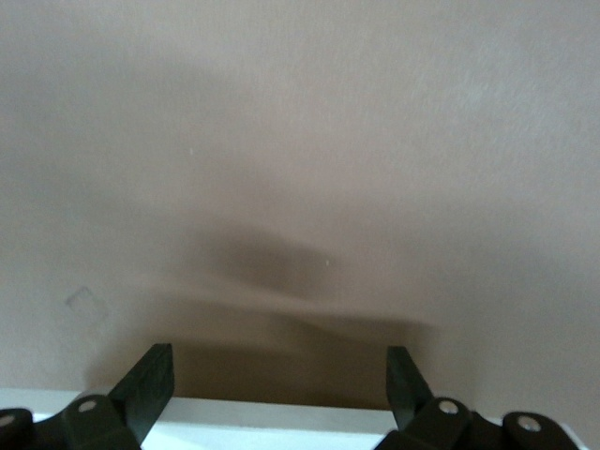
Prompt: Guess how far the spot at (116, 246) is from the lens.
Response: around 0.211 metres

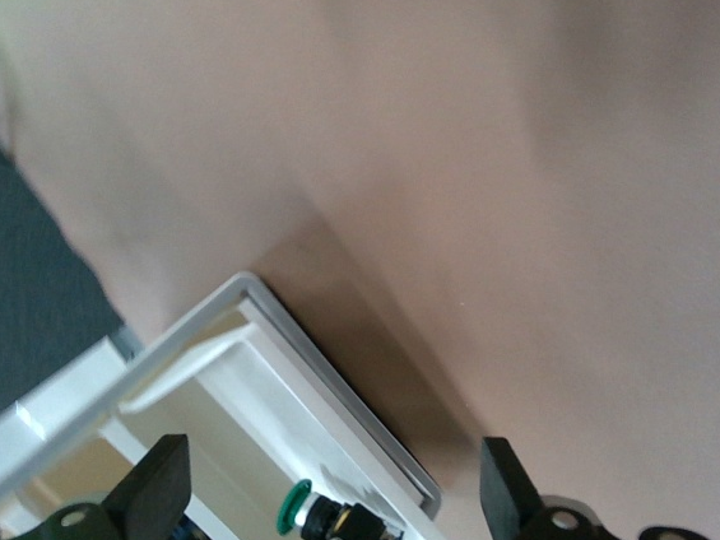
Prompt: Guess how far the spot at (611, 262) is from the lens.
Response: around 0.215 metres

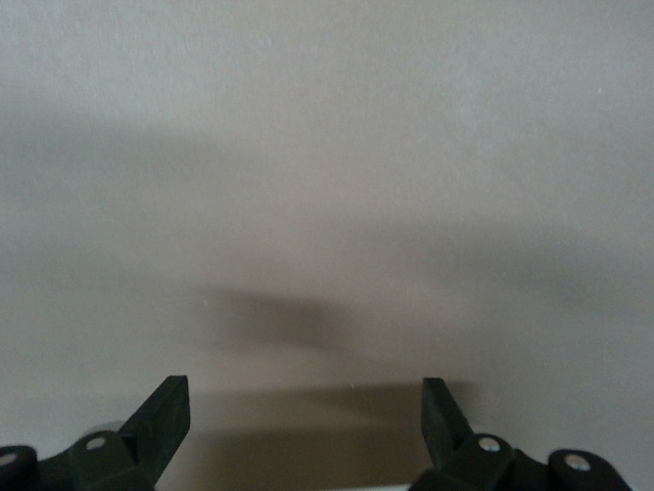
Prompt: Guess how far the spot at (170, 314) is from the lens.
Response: around 0.217 metres

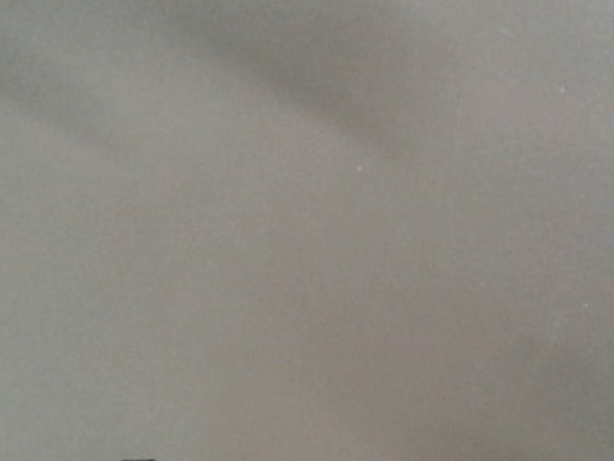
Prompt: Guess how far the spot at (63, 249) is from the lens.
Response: around 0.315 metres

